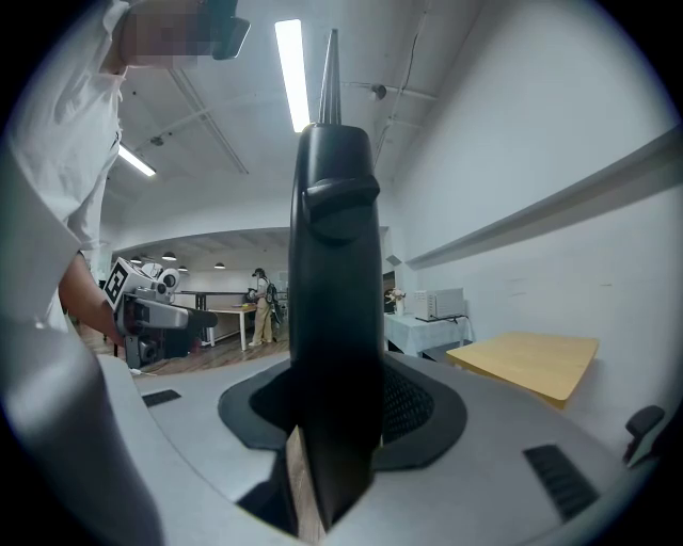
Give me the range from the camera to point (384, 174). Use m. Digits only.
2.84

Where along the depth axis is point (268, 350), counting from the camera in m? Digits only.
2.51

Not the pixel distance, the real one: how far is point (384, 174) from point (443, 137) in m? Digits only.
1.65

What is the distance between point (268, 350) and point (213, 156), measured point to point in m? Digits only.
3.71

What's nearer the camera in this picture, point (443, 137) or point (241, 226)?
point (443, 137)

